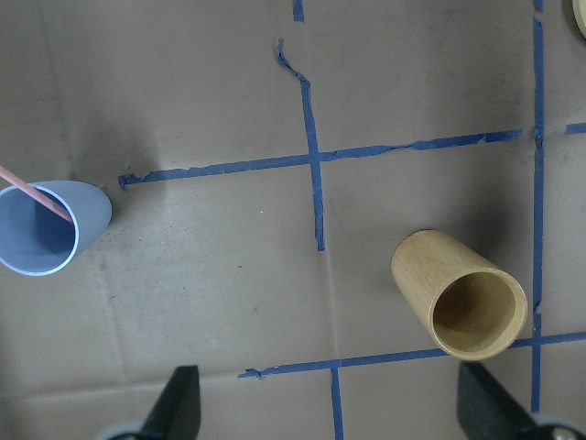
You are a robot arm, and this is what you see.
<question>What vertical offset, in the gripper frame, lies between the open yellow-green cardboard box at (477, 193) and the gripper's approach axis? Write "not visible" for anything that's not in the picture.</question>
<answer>not visible</answer>
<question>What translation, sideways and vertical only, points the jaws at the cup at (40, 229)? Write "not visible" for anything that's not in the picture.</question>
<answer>left by 25.7 centimetres, then up by 2.6 centimetres</answer>
